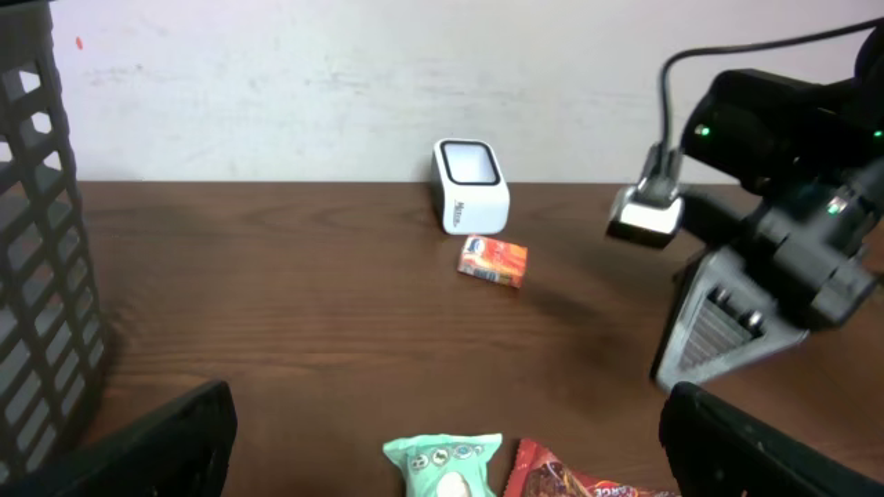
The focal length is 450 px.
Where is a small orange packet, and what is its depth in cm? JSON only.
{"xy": [492, 257], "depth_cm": 51.9}
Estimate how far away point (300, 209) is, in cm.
58.6
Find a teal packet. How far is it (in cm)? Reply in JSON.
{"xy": [439, 461], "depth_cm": 30.2}
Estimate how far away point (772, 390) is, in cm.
43.9
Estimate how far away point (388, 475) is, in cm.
31.7
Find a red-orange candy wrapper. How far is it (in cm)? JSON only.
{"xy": [542, 476], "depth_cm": 33.1}
